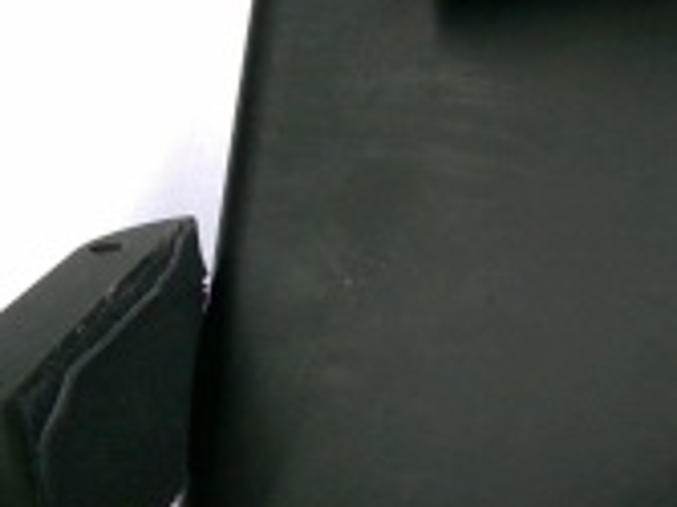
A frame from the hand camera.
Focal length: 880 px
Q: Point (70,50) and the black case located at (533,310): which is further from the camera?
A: point (70,50)
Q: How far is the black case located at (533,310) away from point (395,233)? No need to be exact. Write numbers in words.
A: sixteen millimetres
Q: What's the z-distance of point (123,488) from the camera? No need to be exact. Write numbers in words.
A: seventy-eight millimetres
